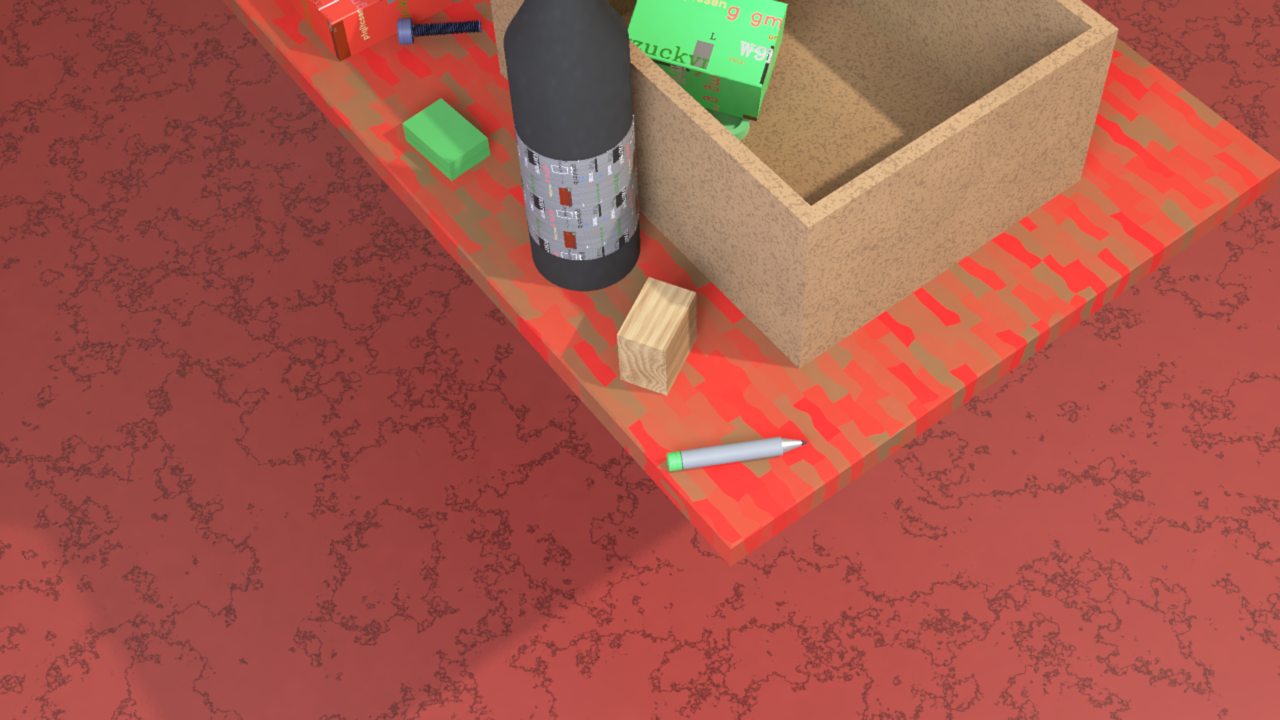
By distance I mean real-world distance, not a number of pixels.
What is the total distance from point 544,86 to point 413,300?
1.016 metres

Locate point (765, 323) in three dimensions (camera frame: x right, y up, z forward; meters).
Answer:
(0.096, 0.028, 1.371)

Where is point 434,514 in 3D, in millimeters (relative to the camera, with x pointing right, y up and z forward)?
(-234, -176, 2037)

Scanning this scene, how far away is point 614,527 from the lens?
6.625ft

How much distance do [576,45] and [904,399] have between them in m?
0.368

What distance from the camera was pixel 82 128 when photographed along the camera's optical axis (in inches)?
94.49

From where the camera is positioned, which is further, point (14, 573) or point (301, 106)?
point (301, 106)

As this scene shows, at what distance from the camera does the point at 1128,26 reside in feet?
8.008

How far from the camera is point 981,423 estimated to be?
208.2cm

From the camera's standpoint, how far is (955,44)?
1.481m

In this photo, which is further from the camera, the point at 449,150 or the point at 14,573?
the point at 14,573

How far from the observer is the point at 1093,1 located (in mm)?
2471

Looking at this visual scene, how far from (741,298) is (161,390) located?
1010 millimetres

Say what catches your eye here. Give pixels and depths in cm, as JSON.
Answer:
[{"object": "block", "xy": [657, 336], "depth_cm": 131.4}, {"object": "marker", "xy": [731, 453], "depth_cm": 130.8}]

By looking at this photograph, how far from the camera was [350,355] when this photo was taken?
2.169 m

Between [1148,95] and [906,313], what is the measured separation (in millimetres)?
316

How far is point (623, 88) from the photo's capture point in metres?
1.259
